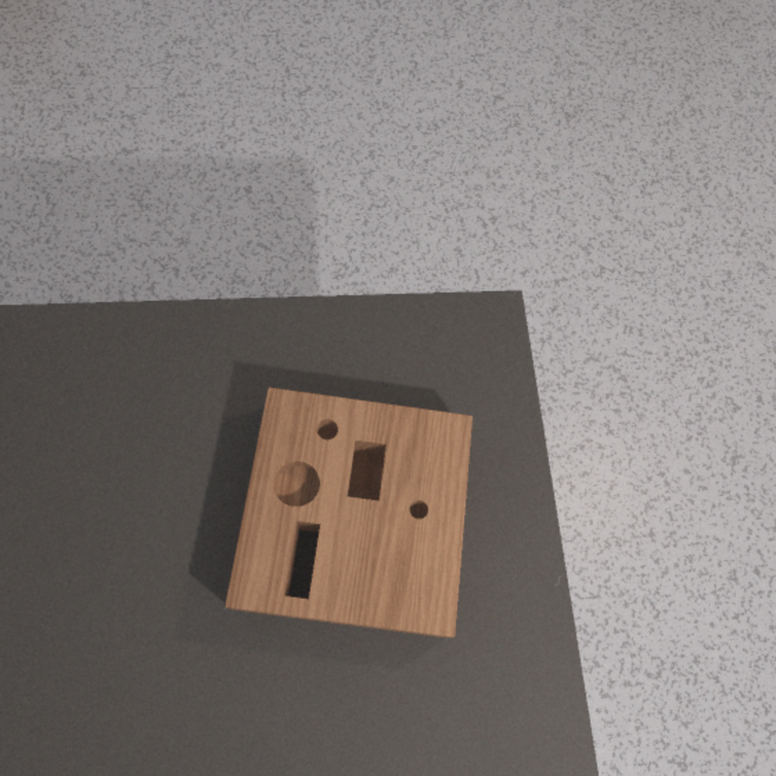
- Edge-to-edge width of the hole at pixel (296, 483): 4 cm
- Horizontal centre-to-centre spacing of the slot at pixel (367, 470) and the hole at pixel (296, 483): 6 cm
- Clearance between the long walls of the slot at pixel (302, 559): 2 cm
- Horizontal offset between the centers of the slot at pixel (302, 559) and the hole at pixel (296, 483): 6 cm
